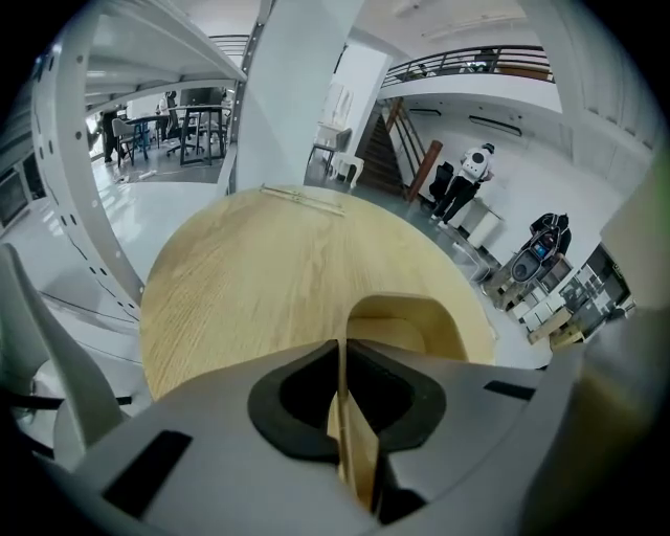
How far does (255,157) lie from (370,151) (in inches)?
129.59

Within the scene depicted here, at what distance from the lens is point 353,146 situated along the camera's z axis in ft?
6.645

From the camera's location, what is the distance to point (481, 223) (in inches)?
88.40

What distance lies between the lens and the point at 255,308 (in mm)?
162

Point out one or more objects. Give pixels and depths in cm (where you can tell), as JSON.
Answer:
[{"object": "container", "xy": [402, 319]}, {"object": "tabletop", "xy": [252, 283], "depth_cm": 18.4}]

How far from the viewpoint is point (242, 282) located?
0.180 m

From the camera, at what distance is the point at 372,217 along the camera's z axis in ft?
1.361

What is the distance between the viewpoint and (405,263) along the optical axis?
307 mm

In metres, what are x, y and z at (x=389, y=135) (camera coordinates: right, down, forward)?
(1.410, -3.442, 3.410)

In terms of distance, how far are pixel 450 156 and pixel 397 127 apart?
151.4 cm

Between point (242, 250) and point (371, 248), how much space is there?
22.7cm

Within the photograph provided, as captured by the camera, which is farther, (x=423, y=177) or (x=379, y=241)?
(x=423, y=177)

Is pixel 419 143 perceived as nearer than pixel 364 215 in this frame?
No

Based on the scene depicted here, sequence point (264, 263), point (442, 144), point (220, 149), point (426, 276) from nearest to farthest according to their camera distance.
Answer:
point (264, 263), point (426, 276), point (220, 149), point (442, 144)

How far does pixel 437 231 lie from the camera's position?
6.872 feet

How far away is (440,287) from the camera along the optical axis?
28.6 centimetres

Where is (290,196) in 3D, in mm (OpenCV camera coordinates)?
(-114, -167, 362)

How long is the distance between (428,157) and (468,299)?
318.2 centimetres
